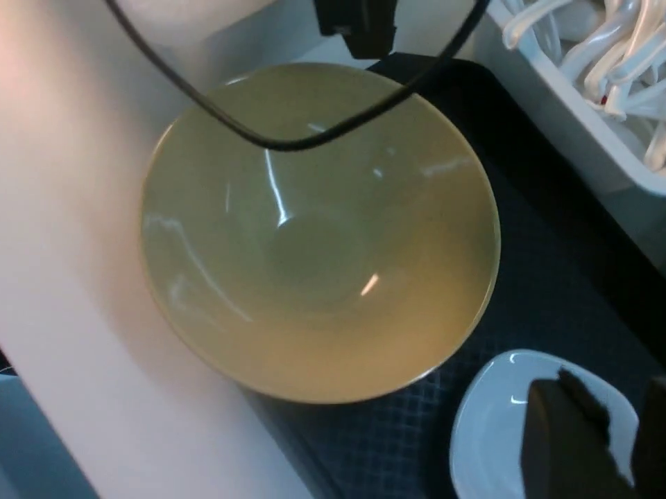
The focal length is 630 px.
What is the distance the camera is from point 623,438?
0.428 meters

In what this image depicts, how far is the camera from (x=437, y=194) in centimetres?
43.2

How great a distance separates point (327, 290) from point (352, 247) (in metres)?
0.038

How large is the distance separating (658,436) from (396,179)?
0.359 metres

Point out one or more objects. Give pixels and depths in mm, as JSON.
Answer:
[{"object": "dish", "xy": [493, 422], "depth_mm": 437}]

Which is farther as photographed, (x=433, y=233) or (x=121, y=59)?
(x=121, y=59)

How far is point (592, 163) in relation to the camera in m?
0.476

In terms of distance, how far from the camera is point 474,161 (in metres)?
0.408

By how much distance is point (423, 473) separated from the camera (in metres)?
0.426

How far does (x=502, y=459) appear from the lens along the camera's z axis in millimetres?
433

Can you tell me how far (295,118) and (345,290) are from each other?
5.00 inches

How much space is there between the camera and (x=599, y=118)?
0.425 meters

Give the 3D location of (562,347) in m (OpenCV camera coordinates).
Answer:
(0.173, 0.074, 0.464)

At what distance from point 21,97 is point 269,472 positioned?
13.19 inches

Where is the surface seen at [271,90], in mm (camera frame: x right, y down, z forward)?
(-40, -105, 423)

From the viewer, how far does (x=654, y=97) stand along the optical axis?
0.464m

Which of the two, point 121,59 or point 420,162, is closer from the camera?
point 420,162
